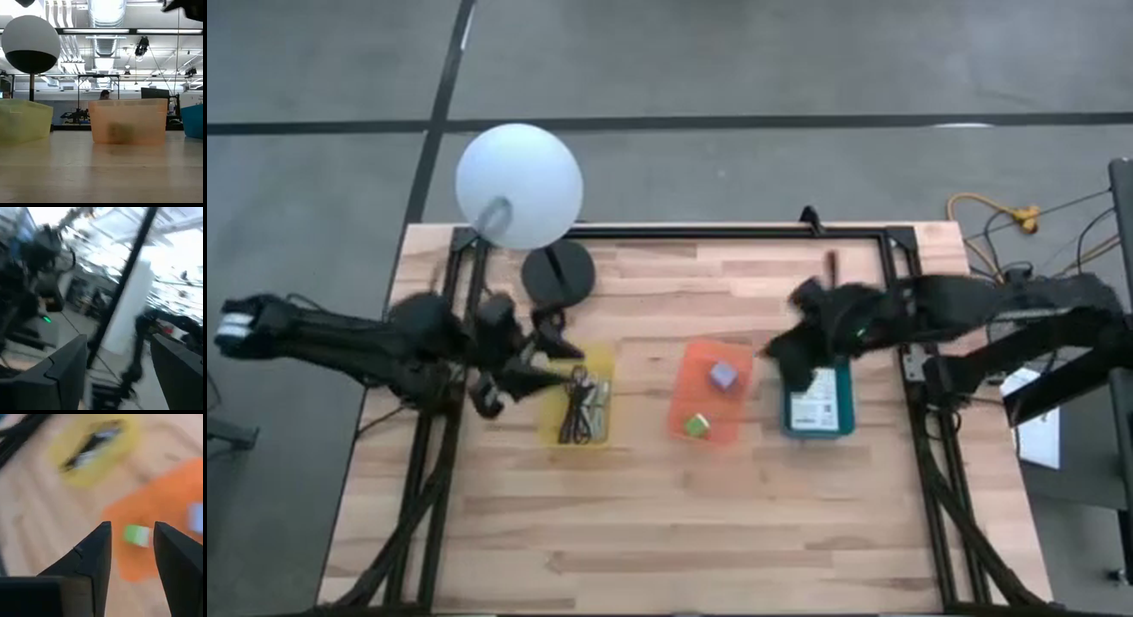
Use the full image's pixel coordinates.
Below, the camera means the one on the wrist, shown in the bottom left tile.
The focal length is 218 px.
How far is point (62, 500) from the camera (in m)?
0.493
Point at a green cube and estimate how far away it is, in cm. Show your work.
Pixel: (136, 535)
Endpoints: (136, 544), (136, 524)
Span in the image = 544 - 524 = 20 px
Actual span: about 3.2 cm
Distance from the camera = focal length * actual span / span in the image = 218 * 3.2 / 20 = 34.9 cm
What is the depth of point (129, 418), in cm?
48.6
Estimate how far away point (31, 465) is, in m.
0.583
